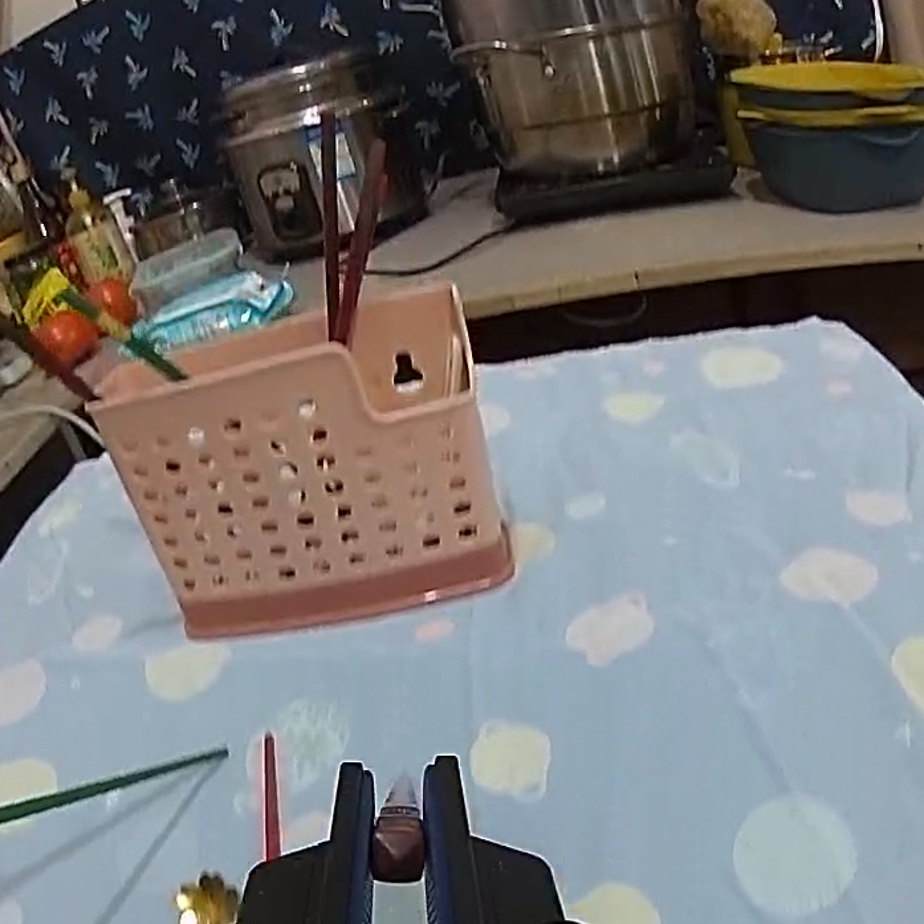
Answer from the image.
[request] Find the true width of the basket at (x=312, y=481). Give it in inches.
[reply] About 7.0 inches across.
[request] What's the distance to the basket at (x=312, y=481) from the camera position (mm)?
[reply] Estimated at 389 millimeters.
